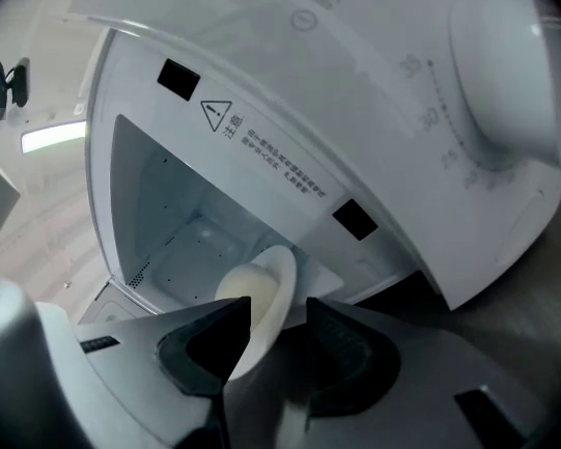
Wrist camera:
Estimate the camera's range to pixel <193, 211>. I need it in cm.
37 centimetres
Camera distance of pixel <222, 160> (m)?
0.06 metres
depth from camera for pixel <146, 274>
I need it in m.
0.23 metres
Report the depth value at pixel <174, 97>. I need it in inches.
2 inches
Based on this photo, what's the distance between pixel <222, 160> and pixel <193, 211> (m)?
0.36 metres
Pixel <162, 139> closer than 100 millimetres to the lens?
yes
